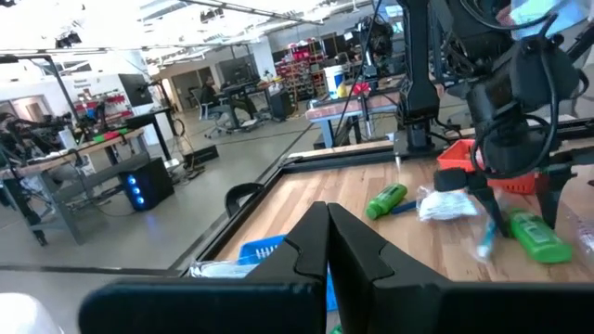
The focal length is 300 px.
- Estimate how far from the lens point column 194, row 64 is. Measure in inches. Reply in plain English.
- In this image, the depth of point column 194, row 64 is roughly 199.8 inches.
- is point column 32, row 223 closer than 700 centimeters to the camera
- yes
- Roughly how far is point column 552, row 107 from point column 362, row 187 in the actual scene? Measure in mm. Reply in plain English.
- The distance of point column 552, row 107 from point column 362, row 187 is about 387 millimeters.
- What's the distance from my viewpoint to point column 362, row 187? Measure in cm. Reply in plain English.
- The camera sees point column 362, row 187 at a depth of 66.2 centimeters.
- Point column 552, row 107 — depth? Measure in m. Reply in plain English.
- The camera sees point column 552, row 107 at a depth of 0.313 meters.
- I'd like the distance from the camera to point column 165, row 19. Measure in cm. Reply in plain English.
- Point column 165, row 19 is at a depth of 473.3 centimeters.
